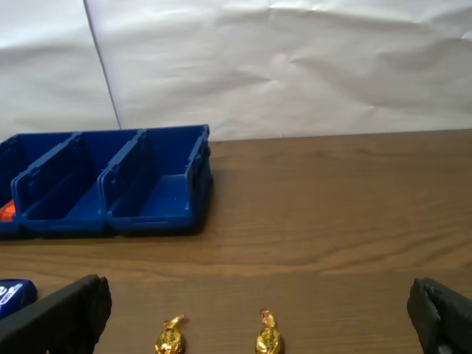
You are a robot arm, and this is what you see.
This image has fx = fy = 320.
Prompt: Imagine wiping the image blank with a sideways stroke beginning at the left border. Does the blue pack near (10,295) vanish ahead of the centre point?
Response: Yes

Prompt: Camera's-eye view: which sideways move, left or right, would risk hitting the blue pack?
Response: Left

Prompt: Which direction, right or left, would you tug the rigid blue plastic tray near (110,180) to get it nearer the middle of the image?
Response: Right

